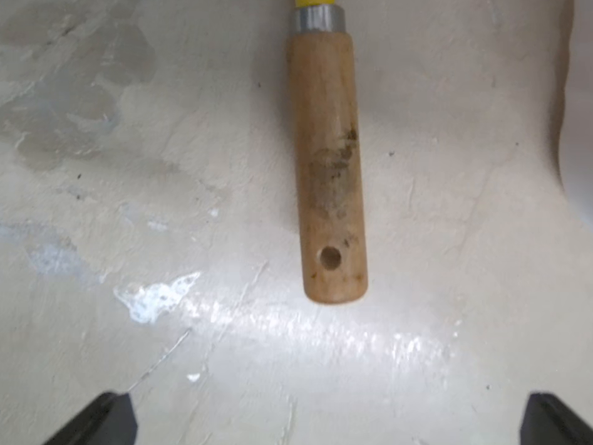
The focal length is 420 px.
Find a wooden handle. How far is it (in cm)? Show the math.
Pixel: (322, 91)
Endpoints: (296, 169), (360, 165)
Size in pixels = sqrt((360 - 296)^2 + (169 - 165)^2) = 64 px
Real size ≈ 2.0 cm
Distance = focal length * real size / size in pixels = 420 * 2.0 / 64 = 13.1 cm
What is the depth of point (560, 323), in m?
0.183
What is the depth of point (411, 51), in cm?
15.3
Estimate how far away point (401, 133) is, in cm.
15.8
